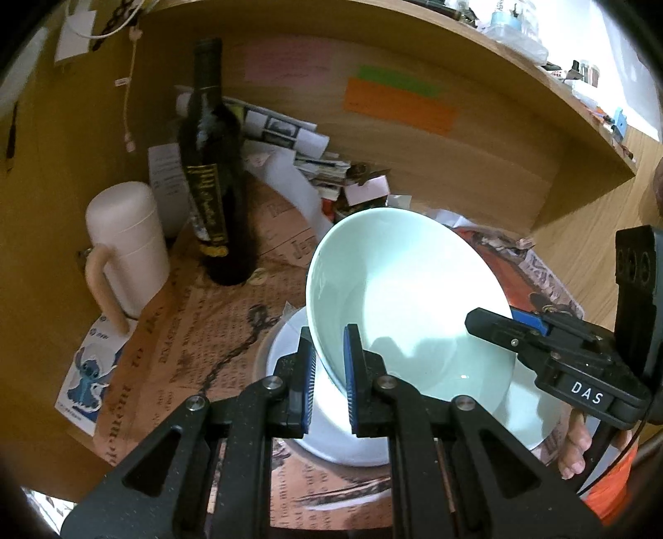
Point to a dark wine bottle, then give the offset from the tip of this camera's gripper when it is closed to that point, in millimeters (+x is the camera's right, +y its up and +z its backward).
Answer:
(216, 174), offset (-113, 126, -89)

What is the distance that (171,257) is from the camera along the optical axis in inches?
10.79

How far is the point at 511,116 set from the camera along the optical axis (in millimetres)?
343

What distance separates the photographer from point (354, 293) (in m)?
0.17

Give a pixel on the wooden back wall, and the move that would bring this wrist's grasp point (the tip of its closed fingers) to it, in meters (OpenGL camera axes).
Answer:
(456,166), offset (0.248, 0.236, -0.301)

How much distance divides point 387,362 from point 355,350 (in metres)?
0.07

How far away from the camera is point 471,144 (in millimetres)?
398

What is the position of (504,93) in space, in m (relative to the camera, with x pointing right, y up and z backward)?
(0.322, 0.323, -0.303)

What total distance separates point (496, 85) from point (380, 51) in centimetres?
21.1

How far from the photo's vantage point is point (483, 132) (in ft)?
1.24

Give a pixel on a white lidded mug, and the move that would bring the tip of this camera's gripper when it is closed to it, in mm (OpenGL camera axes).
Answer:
[124,244], offset (-190, 56, -46)

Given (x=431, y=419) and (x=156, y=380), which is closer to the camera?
(x=431, y=419)

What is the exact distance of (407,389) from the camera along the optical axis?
0.240 ft

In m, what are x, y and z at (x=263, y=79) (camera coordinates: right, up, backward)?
(-0.115, 0.320, -0.335)

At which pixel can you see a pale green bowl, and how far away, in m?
[406, 282], 0.185 m

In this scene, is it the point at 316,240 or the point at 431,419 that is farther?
the point at 316,240

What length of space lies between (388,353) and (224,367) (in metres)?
0.16

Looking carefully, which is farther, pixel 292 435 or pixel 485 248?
pixel 485 248

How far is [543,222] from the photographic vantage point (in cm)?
45.8

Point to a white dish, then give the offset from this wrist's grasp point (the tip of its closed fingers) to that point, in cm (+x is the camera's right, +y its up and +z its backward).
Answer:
[526, 414], offset (22.7, -13.6, -6.0)

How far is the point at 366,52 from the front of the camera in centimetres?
30.4

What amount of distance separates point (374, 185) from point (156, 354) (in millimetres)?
388
